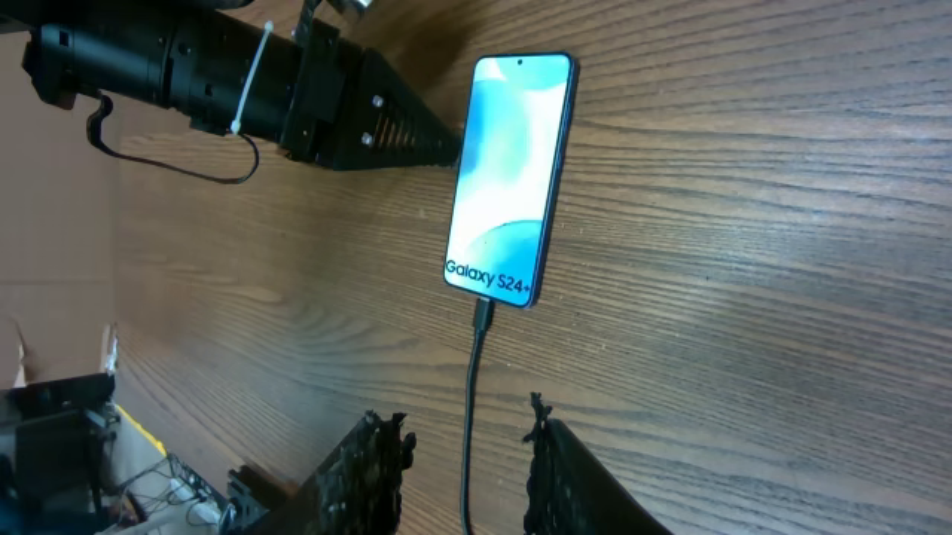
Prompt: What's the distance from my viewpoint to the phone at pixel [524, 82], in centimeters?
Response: It's roughly 30 centimeters from the lens.

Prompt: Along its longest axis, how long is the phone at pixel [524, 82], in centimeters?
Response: I'd say 16 centimeters.

